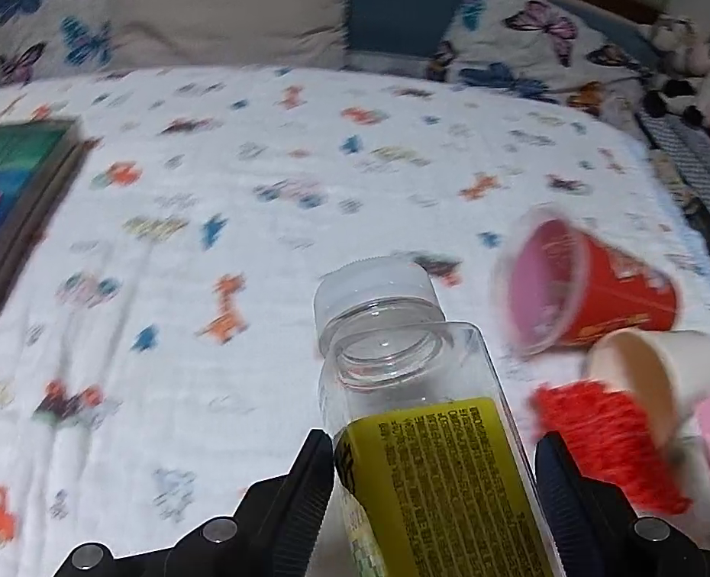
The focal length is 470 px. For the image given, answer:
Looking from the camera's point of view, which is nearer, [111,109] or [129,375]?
[129,375]

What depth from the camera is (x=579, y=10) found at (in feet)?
3.655

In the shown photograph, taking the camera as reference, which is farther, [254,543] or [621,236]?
[621,236]

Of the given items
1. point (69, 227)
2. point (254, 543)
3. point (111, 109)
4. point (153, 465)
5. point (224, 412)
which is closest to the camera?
point (254, 543)

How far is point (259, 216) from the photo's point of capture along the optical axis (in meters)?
0.340

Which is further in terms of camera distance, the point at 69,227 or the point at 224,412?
the point at 69,227

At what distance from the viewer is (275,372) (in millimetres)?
257

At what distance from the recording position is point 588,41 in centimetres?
103.8

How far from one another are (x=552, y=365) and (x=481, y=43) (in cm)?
103.4

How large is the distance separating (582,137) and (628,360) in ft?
1.263

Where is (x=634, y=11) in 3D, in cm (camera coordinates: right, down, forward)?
(95.1, -104.5, 126.6)

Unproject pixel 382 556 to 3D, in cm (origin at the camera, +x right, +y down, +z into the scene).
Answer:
(0.4, 5.7, 8.8)

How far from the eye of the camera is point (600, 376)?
0.849ft

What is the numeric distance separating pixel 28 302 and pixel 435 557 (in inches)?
12.15

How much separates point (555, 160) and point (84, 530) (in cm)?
51.6

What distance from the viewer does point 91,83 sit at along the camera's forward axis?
47.7 centimetres

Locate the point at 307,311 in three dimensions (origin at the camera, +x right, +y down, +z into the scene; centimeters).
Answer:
(-2.9, 1.4, 28.8)

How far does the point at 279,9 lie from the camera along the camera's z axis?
95.4 centimetres

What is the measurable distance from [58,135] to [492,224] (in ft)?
1.252

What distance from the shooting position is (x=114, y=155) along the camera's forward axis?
0.381 metres

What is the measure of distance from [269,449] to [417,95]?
17.10 inches

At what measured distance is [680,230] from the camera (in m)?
0.416

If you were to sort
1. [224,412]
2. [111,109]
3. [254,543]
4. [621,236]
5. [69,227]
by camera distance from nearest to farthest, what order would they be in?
[254,543], [224,412], [69,227], [621,236], [111,109]
